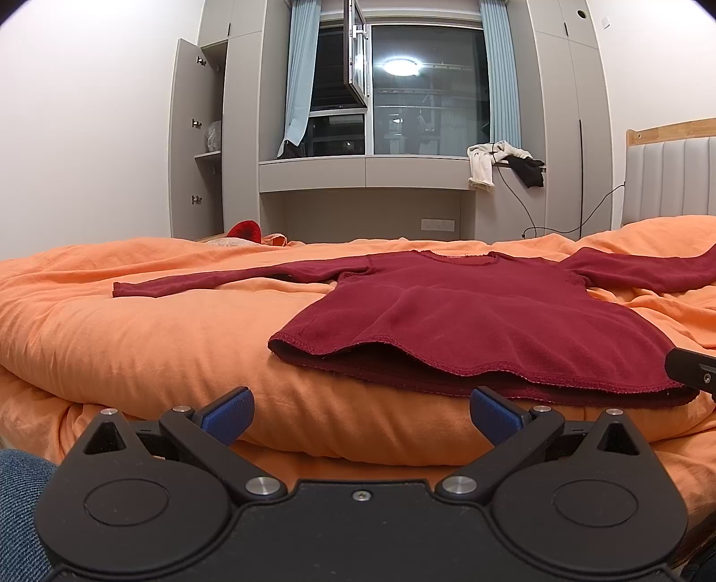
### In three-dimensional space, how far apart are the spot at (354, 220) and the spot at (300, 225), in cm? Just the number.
42.9

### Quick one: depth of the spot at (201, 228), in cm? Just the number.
220.5

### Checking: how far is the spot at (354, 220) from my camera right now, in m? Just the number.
2.450

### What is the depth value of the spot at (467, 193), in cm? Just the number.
205.3

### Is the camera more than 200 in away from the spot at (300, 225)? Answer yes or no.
No

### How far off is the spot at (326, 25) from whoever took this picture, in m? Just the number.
2.030

